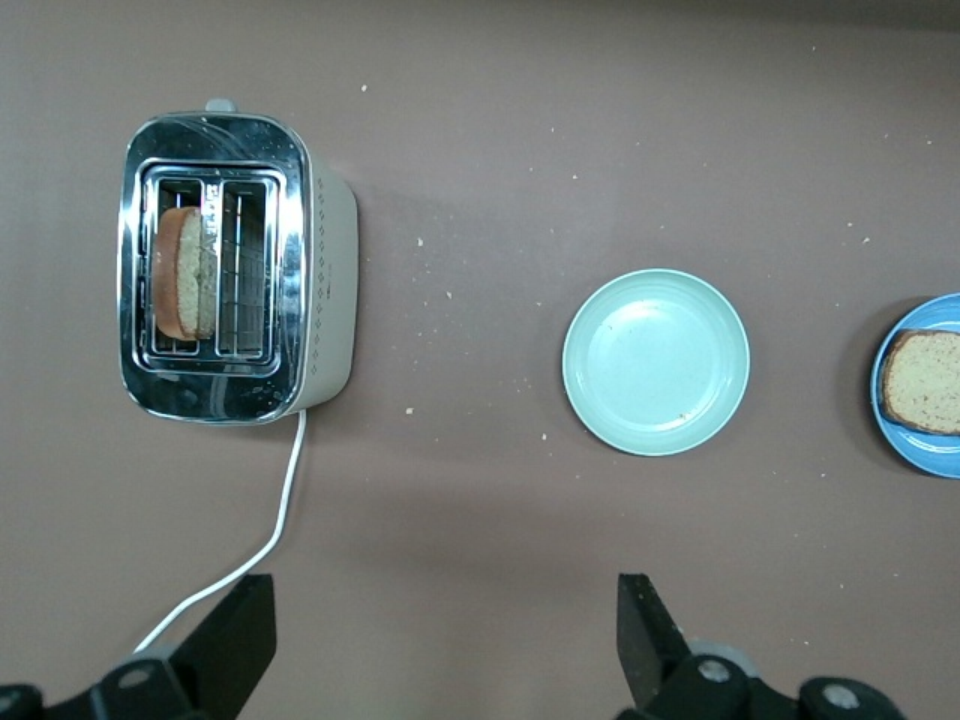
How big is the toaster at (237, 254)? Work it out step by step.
Physical span ≈ 24.5 cm
Opposite edges: (237, 111), (237, 423)
Apparent span = 423 - 111 = 312 px
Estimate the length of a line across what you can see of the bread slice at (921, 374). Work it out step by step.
Physical span ≈ 10.6 cm
Opposite edges: (921, 330), (921, 429)
Apparent span = 429 - 330 = 99 px
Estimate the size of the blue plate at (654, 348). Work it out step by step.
Physical span ≈ 19.8 cm
Opposite edges: (656, 269), (656, 455)
Apparent span = 455 - 269 = 186 px
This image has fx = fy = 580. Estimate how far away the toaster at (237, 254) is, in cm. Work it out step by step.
Distance = focal length × physical span / apparent span = 580 × 24.5 / 312 = 45.5 cm
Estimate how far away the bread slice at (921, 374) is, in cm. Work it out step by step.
Distance = focal length × physical span / apparent span = 580 × 10.6 / 99 = 62.1 cm
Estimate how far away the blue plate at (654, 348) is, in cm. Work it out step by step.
Distance = focal length × physical span / apparent span = 580 × 19.8 / 186 = 61.7 cm
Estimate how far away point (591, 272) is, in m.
0.63
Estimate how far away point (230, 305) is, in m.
0.48
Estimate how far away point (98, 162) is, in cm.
63.2
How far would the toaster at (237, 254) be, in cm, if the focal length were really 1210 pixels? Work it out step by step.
Distance = focal length × physical span / apparent span = 1210 × 24.5 / 312 = 95.0 cm
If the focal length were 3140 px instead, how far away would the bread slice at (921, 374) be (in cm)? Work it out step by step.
Distance = focal length × physical span / apparent span = 3140 × 10.6 / 99 = 336.2 cm
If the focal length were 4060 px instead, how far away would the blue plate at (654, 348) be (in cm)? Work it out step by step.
Distance = focal length × physical span / apparent span = 4060 × 19.8 / 186 = 432.2 cm
